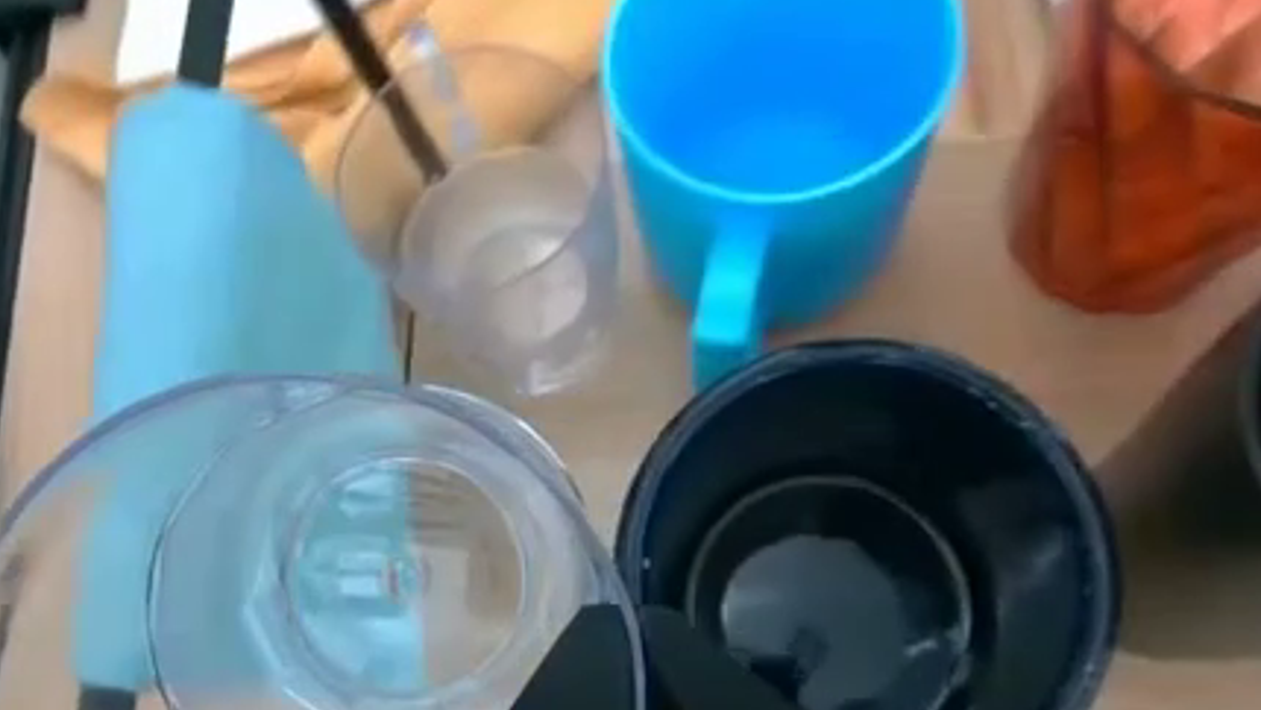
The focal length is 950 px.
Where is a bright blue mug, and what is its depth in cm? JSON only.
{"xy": [781, 51], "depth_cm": 27.1}
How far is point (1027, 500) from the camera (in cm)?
21.6
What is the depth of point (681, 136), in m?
0.287
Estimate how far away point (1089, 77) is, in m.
0.211
